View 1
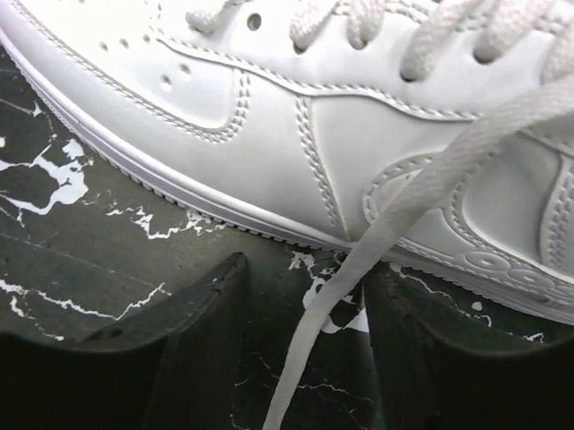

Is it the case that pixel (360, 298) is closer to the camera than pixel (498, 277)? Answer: no
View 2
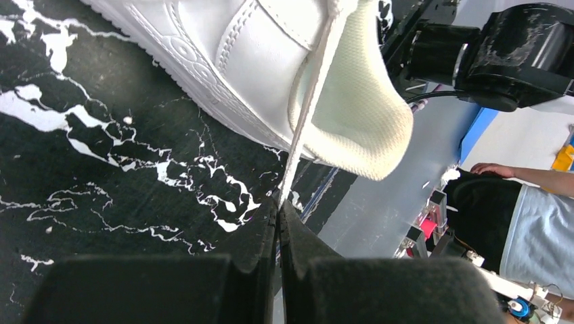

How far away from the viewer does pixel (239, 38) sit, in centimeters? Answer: around 9.8 centimeters
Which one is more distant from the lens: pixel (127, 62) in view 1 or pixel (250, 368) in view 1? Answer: pixel (250, 368) in view 1
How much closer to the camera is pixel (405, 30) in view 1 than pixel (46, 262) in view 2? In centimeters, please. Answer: 8.8 centimeters
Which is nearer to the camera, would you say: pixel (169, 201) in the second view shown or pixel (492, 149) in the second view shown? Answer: pixel (169, 201) in the second view shown
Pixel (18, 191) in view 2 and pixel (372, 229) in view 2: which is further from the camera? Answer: pixel (372, 229) in view 2
